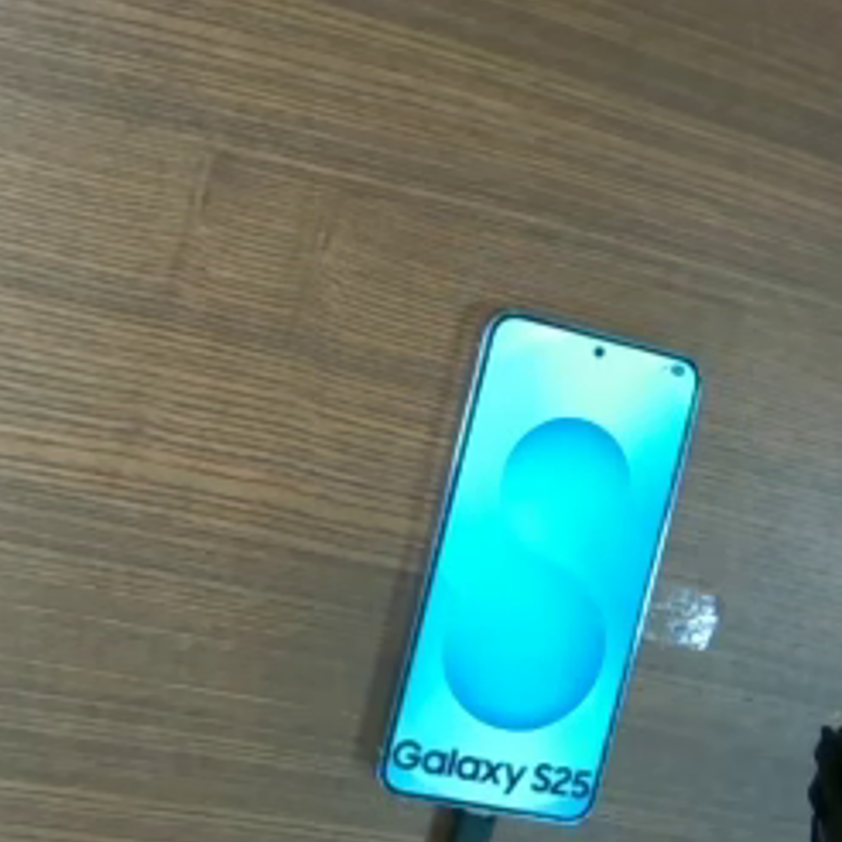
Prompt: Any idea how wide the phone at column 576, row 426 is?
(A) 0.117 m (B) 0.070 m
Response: B

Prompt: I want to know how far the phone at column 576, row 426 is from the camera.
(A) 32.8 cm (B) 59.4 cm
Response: A

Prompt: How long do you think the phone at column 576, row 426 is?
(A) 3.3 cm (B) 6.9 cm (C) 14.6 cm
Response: C

